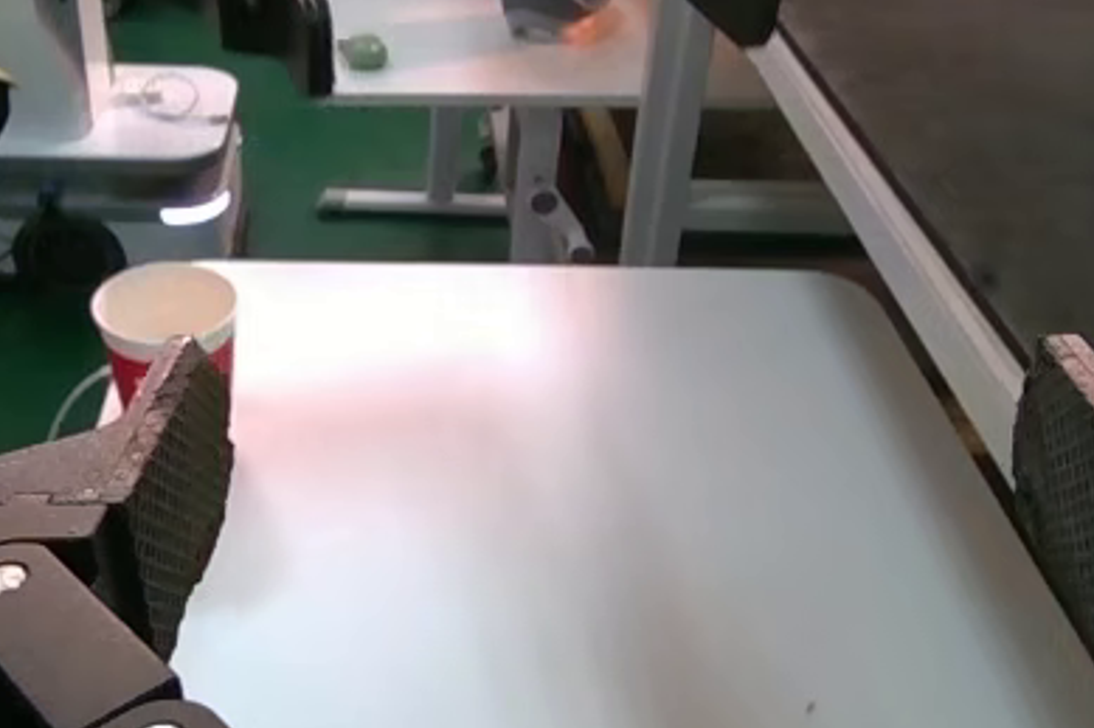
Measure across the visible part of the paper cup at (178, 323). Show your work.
True size ~ 7.7 cm
Edges: (105, 342), (236, 309)
Size in the image = sqrt((236 - 105)**2 + (342 - 309)**2) = 135 px
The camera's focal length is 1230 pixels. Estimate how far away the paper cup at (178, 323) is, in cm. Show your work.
Depth = focal length * true size / size in the image = 1230 * 7.7 / 135 = 70.2 cm
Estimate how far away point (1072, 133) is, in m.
0.728
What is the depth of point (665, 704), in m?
0.624
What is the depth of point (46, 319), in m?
2.262
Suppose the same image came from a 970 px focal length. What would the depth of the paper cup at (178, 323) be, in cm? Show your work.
Depth = focal length * true size / size in the image = 970 * 7.7 / 135 = 55.3 cm
